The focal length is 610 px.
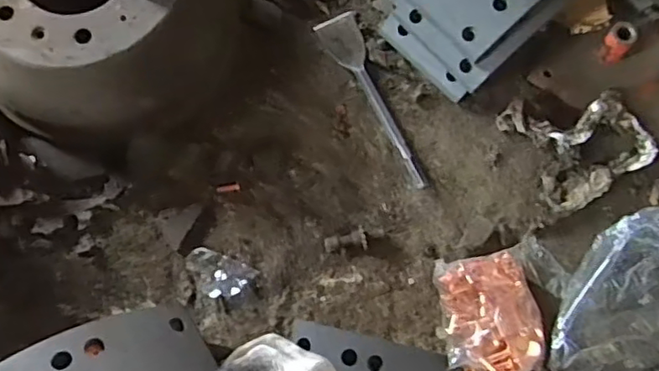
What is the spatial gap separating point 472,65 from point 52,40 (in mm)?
435

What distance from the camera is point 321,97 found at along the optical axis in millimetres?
729

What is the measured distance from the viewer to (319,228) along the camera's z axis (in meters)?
0.69

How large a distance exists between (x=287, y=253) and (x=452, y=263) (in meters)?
0.18

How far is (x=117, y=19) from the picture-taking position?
0.60 meters

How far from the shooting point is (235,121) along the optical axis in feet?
2.37

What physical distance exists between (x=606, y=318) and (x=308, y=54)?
0.45m

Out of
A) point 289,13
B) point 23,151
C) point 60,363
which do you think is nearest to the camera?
point 60,363

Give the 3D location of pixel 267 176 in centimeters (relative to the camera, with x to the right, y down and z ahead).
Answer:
(-7.1, -1.0, 70.1)

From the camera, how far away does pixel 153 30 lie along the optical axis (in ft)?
1.94

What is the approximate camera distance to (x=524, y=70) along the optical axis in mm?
745

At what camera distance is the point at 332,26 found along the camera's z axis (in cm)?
75.2

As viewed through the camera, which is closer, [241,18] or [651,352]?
[651,352]

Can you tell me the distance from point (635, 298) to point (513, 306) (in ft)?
0.47

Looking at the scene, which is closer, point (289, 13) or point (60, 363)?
point (60, 363)

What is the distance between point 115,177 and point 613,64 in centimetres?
59.0

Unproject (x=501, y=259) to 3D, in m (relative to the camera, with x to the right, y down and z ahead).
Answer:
(0.188, 0.081, 0.666)

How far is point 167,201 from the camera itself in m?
0.72

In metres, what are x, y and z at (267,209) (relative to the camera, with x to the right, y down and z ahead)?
(-0.070, 0.027, 0.690)

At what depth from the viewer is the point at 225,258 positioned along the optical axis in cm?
66.8

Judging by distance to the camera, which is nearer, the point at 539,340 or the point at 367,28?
the point at 539,340

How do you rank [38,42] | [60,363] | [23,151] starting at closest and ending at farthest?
[60,363], [38,42], [23,151]

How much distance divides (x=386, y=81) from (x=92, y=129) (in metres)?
0.34
